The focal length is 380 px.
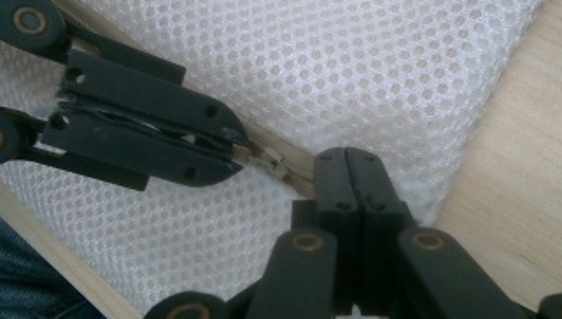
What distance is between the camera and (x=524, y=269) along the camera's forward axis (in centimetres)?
9.8

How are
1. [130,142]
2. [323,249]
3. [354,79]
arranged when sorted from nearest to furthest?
[323,249] → [130,142] → [354,79]

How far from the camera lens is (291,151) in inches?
4.50

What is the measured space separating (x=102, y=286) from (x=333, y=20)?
115 millimetres

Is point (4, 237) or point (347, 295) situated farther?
point (4, 237)

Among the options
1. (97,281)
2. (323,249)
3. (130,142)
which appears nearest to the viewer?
(323,249)

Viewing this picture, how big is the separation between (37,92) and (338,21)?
10.7 cm

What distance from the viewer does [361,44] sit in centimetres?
10.9

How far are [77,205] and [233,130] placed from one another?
0.227 ft

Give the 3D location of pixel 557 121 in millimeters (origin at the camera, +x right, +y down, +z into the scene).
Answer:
(74, -10, 96)

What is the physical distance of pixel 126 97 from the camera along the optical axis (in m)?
0.086

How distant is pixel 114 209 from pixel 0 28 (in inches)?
2.51

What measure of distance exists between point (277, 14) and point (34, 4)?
0.208ft

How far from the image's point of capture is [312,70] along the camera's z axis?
0.113 m

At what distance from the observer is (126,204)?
4.97 inches

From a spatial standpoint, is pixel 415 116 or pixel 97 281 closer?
pixel 415 116

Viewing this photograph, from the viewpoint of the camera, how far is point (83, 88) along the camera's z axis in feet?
0.275

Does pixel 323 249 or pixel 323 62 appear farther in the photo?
pixel 323 62

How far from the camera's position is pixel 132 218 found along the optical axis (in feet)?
0.412

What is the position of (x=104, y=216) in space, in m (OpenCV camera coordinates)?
(-0.057, 0.018, 0.128)

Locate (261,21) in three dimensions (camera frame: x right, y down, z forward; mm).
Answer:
(-6, -43, 119)

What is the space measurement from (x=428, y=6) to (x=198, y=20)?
7.1 cm

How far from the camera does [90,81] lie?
3.31 inches
